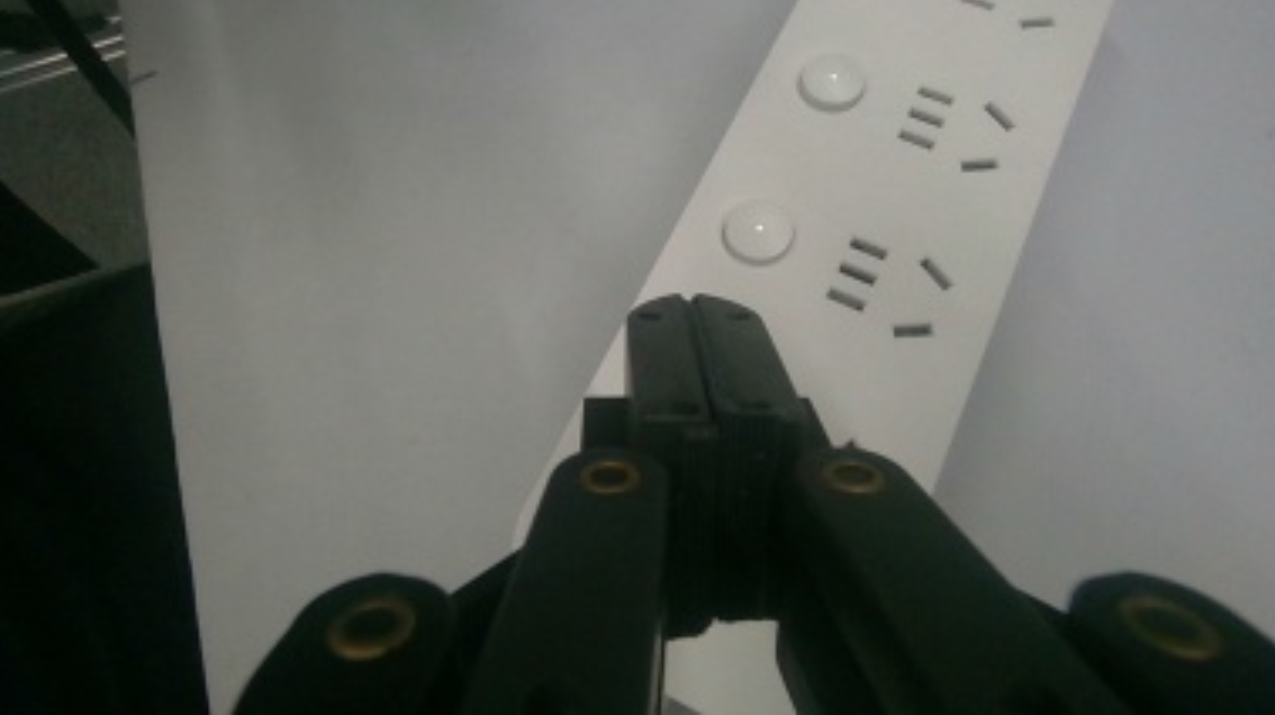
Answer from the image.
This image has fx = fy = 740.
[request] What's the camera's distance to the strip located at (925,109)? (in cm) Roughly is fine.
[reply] Roughly 17 centimeters.
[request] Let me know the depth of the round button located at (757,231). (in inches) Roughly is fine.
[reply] Looks like 6 inches.
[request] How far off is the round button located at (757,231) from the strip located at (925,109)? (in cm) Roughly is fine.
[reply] That's roughly 5 centimeters.
